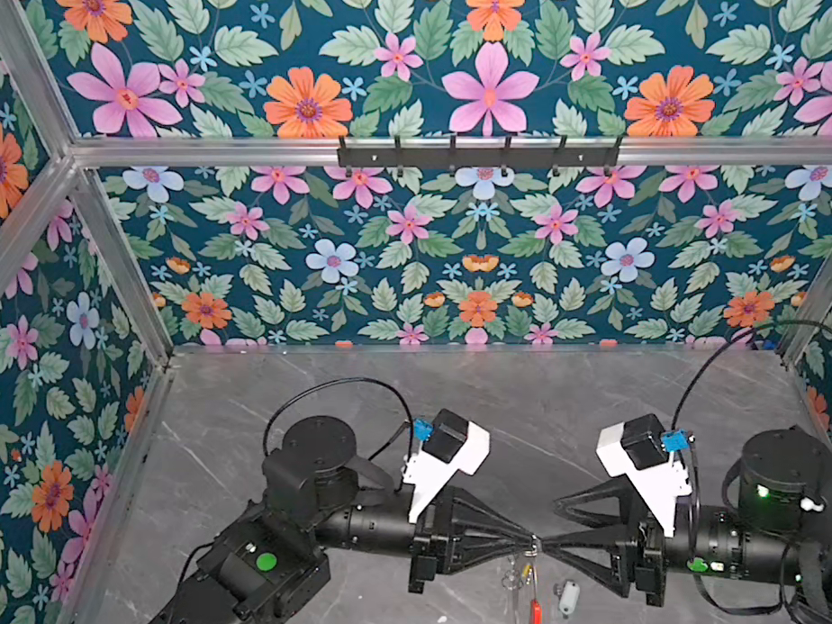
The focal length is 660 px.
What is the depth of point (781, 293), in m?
1.176
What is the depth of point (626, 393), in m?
1.175
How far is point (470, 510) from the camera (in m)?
0.554
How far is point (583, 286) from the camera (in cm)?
117.1
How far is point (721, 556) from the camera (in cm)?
50.7
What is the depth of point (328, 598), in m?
0.926
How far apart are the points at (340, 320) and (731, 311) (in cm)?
71.9
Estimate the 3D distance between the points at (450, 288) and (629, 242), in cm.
31.2
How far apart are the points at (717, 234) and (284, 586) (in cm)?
92.0
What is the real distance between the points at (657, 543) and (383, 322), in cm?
81.9
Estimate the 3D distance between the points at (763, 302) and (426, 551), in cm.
94.1
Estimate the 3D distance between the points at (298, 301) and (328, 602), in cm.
54.6
